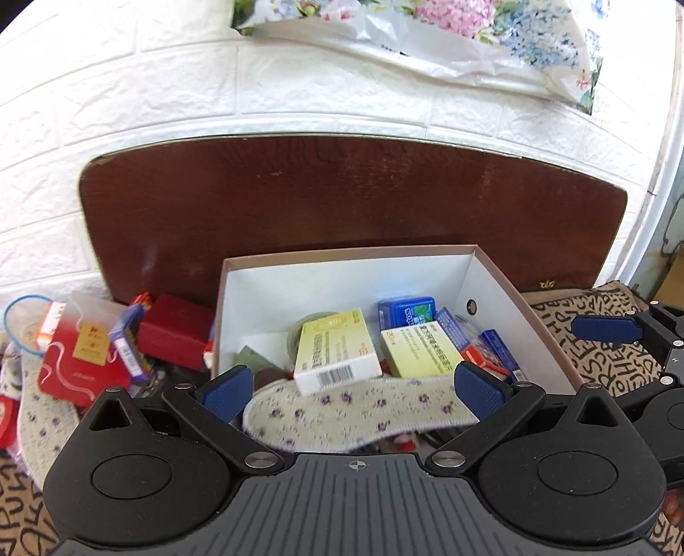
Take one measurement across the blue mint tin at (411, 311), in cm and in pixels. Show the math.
True size: about 6.9 cm
Endpoints: (378, 316), (435, 308)
Size in pixels = sqrt((435 - 378)^2 + (316 - 308)^2) = 58 px
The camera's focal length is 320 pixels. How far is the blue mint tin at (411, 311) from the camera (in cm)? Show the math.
Depth = focal length * true size / size in pixels = 320 * 6.9 / 58 = 38.1 cm
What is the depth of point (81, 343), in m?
0.233
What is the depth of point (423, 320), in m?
0.354
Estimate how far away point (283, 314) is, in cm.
36.7
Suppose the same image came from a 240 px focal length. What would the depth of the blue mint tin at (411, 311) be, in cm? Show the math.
Depth = focal length * true size / size in pixels = 240 * 6.9 / 58 = 28.6 cm
